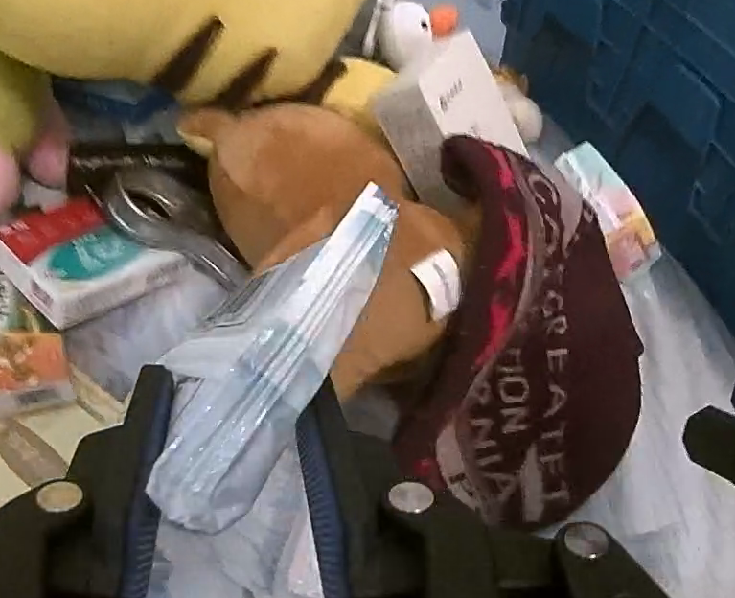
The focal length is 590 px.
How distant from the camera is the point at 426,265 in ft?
0.663

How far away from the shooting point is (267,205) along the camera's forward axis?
22.8 centimetres

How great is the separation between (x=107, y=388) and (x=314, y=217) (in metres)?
0.127

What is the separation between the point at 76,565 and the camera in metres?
0.067

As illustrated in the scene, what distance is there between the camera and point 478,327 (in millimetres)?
197

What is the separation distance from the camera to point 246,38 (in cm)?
21.6

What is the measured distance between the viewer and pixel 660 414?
0.321 metres

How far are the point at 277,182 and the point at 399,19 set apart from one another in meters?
0.127

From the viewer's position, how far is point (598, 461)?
0.257 meters

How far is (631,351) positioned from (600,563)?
252 millimetres

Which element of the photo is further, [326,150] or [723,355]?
[723,355]

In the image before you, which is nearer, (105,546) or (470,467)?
(105,546)

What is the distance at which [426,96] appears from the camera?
22.8cm

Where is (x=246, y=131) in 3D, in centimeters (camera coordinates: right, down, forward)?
(-4.9, -7.0, 23.4)

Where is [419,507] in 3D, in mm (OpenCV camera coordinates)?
(9, 31, 84)

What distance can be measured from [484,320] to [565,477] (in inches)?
3.98

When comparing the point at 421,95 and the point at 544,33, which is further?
the point at 544,33
